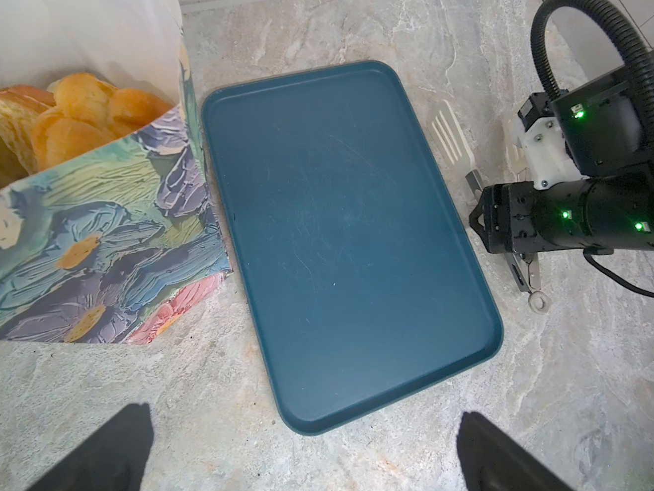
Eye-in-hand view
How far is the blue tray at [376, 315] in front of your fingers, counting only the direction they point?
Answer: The blue tray at [376, 315]: 0.231 meters.
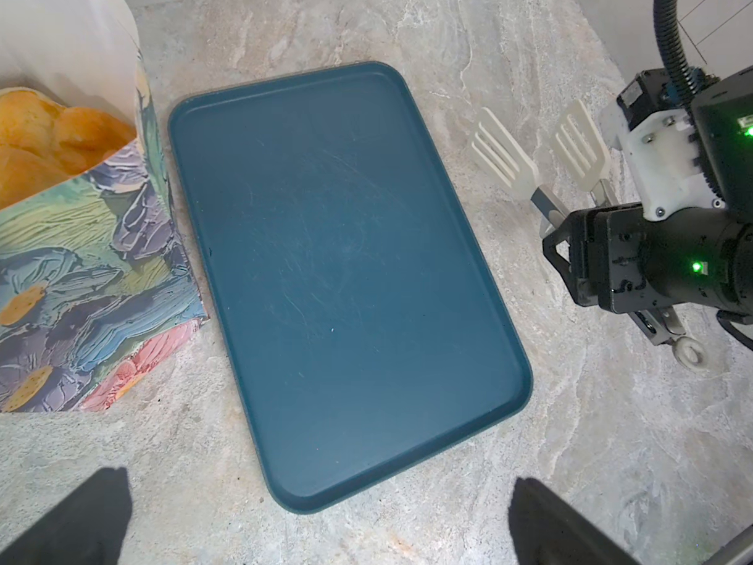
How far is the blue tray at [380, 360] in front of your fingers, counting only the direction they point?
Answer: The blue tray at [380, 360]: 0.242 meters.
